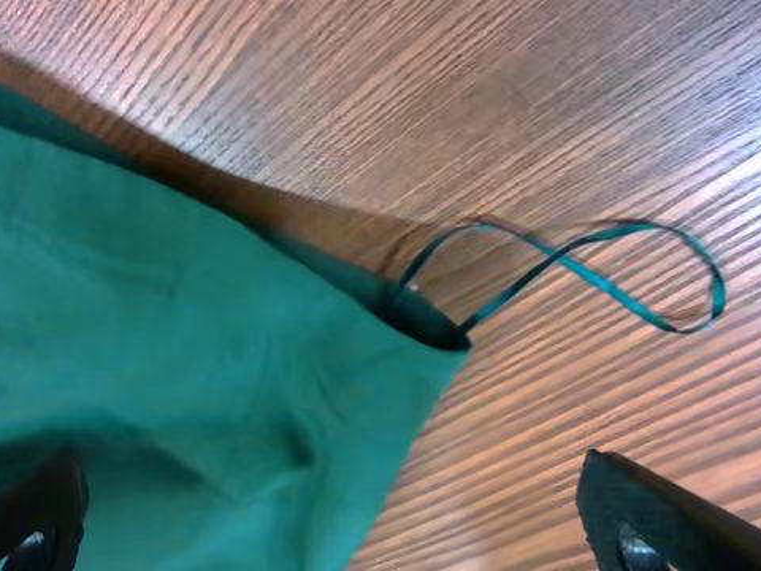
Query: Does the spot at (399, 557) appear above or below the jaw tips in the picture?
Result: Below
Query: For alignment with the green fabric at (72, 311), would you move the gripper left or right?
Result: Left
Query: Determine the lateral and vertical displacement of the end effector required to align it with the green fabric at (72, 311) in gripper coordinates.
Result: Left: 111 mm, down: 25 mm
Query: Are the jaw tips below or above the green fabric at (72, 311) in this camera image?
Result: Below
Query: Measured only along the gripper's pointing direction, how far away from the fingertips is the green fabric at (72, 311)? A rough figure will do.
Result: 111 mm
